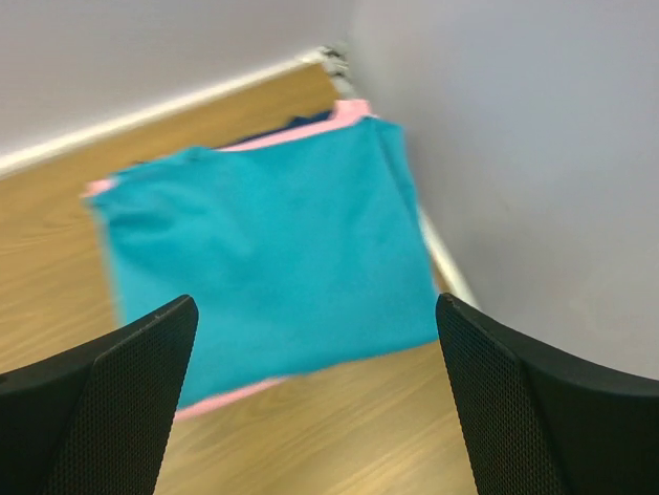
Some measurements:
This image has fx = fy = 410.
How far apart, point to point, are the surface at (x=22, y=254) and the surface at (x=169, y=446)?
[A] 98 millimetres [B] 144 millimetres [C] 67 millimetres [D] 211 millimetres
[D]
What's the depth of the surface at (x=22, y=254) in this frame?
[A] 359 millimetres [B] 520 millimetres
[A]
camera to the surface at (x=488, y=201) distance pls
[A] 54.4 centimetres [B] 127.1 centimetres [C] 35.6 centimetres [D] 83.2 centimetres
[C]
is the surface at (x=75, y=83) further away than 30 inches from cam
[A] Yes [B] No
[B]
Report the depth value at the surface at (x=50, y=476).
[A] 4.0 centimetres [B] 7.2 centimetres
[B]
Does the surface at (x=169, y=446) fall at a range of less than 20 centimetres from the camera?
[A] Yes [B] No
[B]
